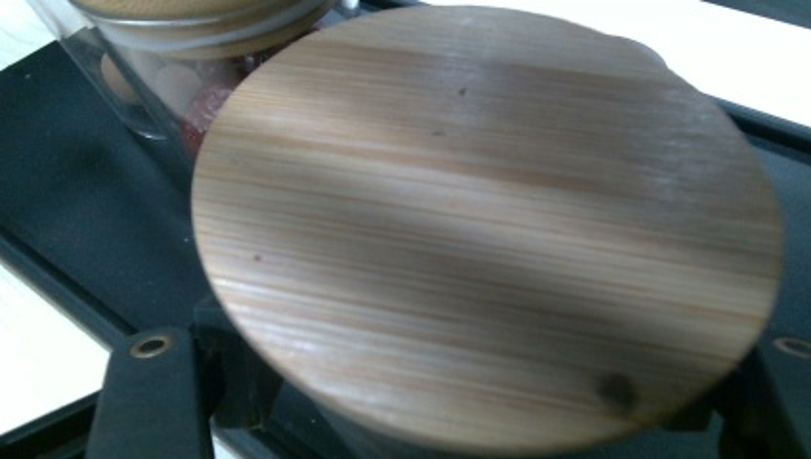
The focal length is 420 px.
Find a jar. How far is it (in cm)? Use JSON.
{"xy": [488, 230], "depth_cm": 4.3}
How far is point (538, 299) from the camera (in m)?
0.039
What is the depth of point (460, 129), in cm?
5.0
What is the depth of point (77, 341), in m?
0.138
